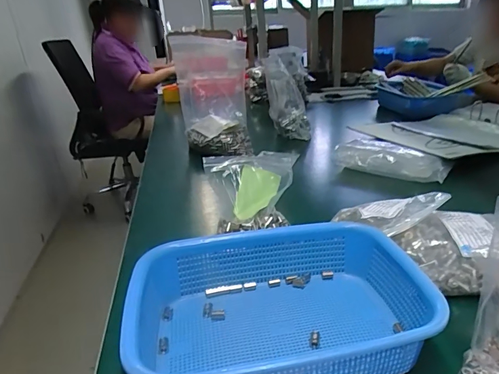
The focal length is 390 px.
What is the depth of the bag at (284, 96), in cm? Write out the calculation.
Edge pixels: (281, 53), (291, 139)
True size ≈ 24.2 cm
Apparent size = √((291 − 281)² + (139 − 53)²) = 87 px
Distance = focal length × true size ÷ apparent size = 390 × 24.2 ÷ 87 = 108.5 cm
